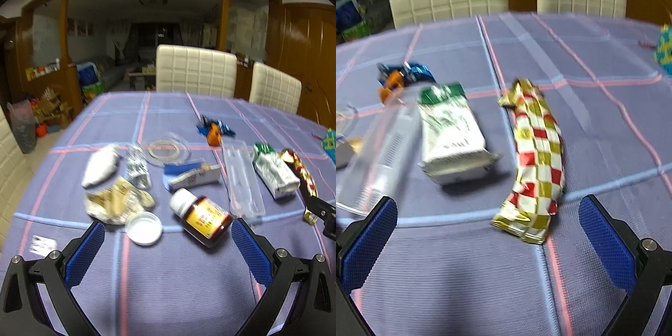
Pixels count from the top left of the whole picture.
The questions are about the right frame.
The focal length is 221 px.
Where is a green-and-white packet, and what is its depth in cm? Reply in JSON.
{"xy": [453, 138], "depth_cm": 18.4}
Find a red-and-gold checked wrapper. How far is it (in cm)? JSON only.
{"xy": [535, 159], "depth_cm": 16.4}
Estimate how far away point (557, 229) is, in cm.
16.1
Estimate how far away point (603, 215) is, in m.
0.088
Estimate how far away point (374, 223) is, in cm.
8.5
